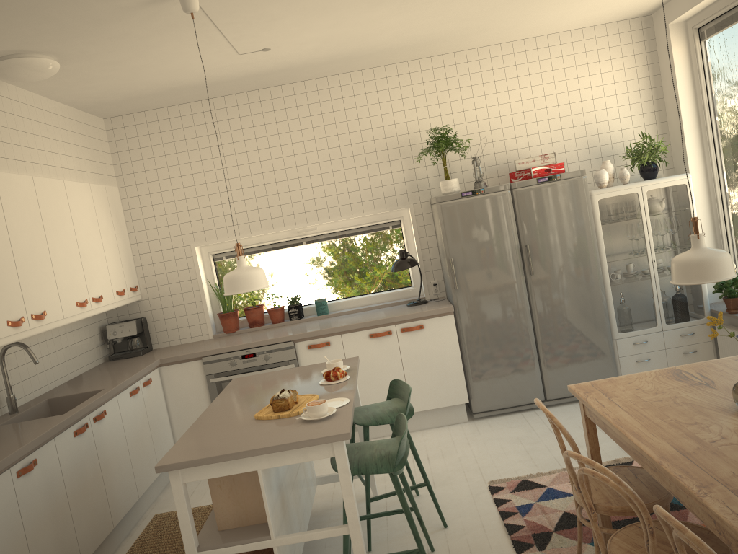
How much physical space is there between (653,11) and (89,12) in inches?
166

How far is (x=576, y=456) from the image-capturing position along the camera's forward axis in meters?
2.02

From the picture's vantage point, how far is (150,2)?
3099 mm

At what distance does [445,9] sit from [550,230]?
1790mm

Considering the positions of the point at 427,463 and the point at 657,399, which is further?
the point at 427,463

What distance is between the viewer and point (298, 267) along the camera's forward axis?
5.56 m

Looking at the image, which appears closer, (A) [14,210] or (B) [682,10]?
(A) [14,210]

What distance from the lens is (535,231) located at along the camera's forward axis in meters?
4.82

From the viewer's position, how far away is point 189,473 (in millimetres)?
2599

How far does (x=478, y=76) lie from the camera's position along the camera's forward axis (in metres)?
5.24

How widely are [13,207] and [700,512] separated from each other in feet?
12.2

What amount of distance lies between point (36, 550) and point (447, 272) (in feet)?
10.5

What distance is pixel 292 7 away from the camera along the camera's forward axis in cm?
352

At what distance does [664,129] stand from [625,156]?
0.38 metres

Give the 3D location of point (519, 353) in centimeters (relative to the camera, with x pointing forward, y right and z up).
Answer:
(490, 116, -62)

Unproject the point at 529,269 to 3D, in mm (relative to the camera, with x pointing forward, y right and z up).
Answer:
(4850, 1217, 22)

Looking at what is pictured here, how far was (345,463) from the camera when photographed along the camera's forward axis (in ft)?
8.46

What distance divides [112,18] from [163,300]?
8.90 ft

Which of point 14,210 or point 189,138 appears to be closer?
point 14,210

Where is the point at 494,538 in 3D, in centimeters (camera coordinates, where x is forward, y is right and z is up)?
(320, 63, -133)

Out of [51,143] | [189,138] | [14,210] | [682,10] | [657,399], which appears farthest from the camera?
[189,138]

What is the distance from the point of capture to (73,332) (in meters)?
4.82

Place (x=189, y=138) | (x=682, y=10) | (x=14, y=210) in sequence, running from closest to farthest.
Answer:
(x=14, y=210) < (x=682, y=10) < (x=189, y=138)
